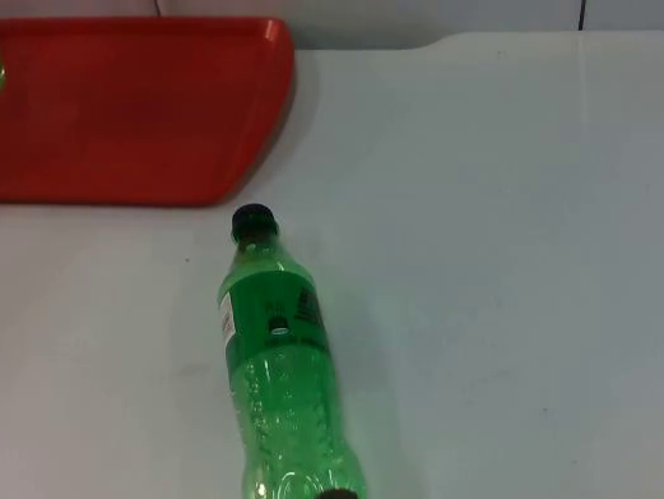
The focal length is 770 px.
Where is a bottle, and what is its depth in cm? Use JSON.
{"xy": [301, 458], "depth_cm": 36.8}
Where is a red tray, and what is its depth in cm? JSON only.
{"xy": [114, 111], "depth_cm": 67.6}
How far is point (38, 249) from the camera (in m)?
0.57
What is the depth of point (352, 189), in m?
0.60
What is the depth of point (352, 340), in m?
0.50
